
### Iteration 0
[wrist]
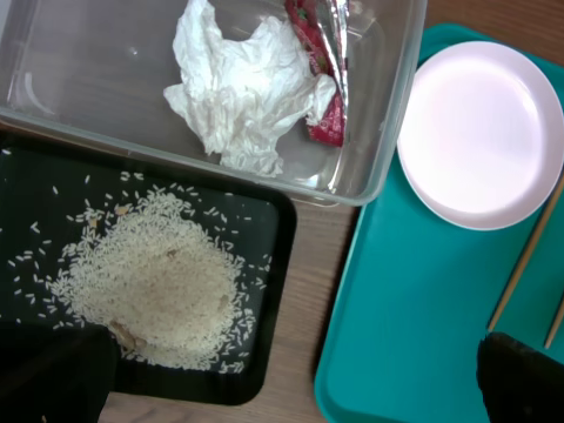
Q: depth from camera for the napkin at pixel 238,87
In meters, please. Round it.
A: approx. 0.33 m
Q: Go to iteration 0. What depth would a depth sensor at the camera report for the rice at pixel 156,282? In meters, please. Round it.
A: approx. 0.35 m

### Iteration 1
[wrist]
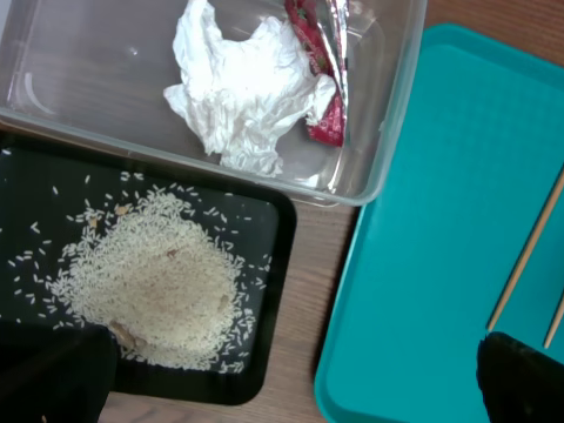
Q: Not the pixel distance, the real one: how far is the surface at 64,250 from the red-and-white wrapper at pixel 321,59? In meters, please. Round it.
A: approx. 0.28 m
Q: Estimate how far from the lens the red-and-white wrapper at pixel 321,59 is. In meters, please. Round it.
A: approx. 0.32 m
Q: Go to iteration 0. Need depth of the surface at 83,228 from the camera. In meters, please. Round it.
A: approx. 0.34 m

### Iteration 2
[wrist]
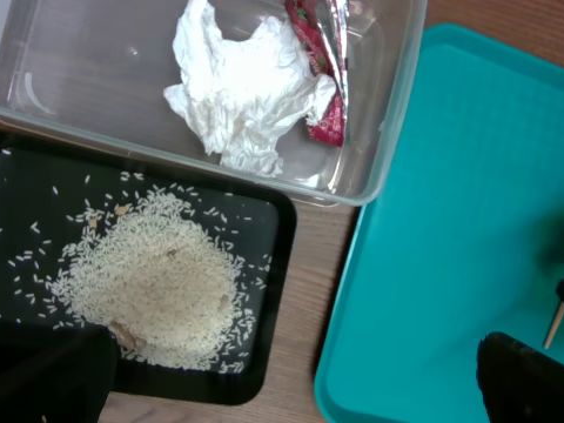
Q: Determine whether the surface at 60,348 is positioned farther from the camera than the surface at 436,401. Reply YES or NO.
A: NO
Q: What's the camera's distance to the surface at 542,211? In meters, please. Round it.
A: approx. 0.40 m
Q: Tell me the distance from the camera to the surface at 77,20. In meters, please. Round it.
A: approx. 0.34 m
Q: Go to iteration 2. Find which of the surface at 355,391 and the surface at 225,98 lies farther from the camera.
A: the surface at 355,391
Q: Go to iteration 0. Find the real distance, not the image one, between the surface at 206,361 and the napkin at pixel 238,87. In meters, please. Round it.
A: approx. 0.25 m
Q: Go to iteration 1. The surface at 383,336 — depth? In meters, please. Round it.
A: approx. 0.38 m
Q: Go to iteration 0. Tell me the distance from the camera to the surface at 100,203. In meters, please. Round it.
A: approx. 0.34 m
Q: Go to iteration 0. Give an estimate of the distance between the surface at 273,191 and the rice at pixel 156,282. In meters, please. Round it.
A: approx. 0.13 m
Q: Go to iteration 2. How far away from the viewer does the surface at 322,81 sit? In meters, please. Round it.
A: approx. 0.32 m
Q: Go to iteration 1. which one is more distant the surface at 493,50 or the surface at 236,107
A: the surface at 493,50
